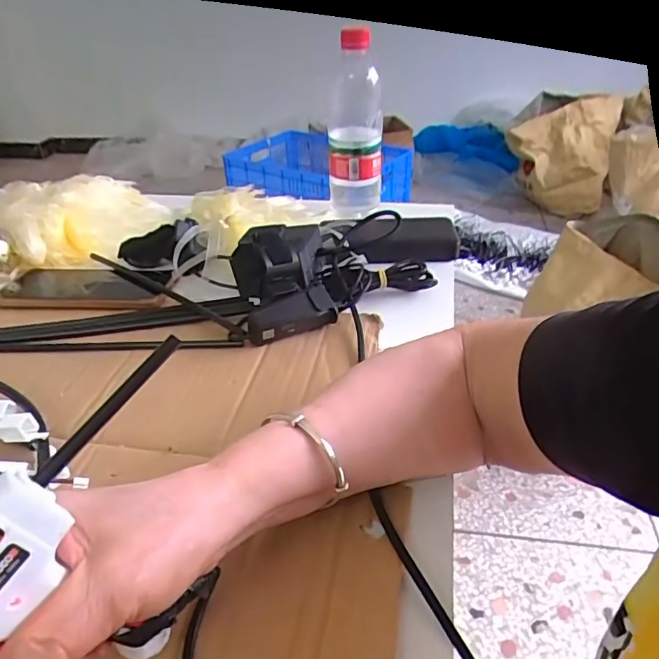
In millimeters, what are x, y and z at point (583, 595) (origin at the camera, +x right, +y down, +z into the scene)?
(510, 534, 1075)

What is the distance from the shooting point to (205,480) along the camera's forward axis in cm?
24.5

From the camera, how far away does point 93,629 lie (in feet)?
0.623

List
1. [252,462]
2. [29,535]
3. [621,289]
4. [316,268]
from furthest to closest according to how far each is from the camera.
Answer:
[621,289] → [316,268] → [252,462] → [29,535]

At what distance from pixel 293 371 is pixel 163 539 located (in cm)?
22.9

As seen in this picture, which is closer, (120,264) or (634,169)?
(120,264)

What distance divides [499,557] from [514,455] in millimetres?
944

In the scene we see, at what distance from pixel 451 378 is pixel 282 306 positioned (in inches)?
7.13

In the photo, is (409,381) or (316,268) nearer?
(409,381)

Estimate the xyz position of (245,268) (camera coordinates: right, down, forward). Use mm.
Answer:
(-84, -61, 536)

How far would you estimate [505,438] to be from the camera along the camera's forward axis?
13.01 inches

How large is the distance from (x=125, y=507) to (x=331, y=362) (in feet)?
0.785

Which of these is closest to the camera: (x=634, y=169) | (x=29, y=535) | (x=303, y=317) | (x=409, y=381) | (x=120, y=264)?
(x=29, y=535)

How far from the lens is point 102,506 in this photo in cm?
22.0

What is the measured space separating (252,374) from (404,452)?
0.545 feet

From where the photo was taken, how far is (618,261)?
1377 millimetres

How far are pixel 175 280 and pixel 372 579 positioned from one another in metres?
0.382

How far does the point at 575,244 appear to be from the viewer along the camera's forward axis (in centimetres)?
146.5

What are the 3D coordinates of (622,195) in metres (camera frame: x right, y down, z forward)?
(1.225, -0.562, 2.240)

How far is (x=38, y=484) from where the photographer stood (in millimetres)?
194

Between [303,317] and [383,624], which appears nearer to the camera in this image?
[383,624]

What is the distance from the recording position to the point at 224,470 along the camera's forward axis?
9.96 inches

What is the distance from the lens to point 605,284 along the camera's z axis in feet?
4.496
